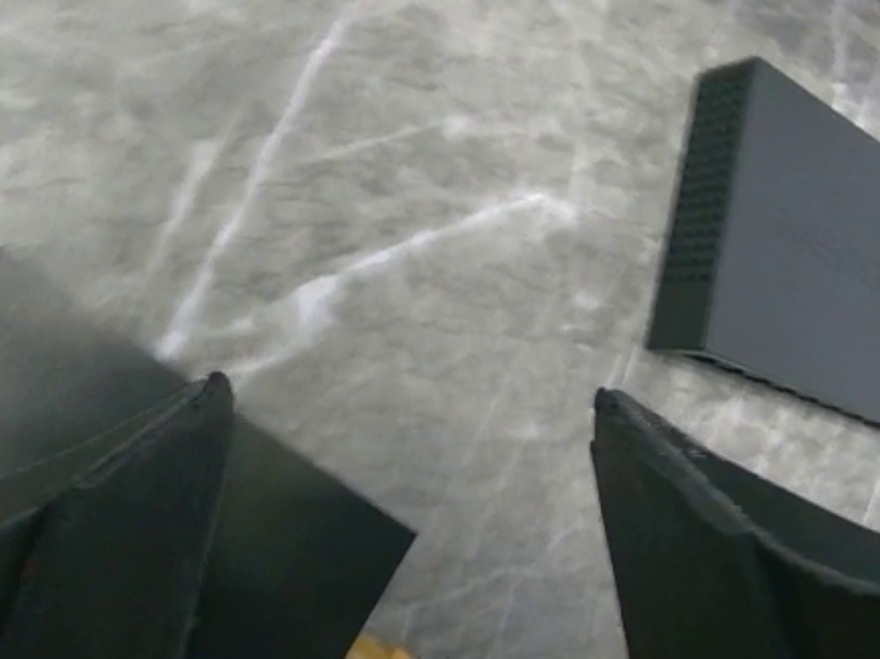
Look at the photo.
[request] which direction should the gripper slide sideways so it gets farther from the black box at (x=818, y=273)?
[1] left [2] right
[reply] 1
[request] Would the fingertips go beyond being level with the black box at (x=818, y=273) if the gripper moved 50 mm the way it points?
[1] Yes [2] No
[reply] 2
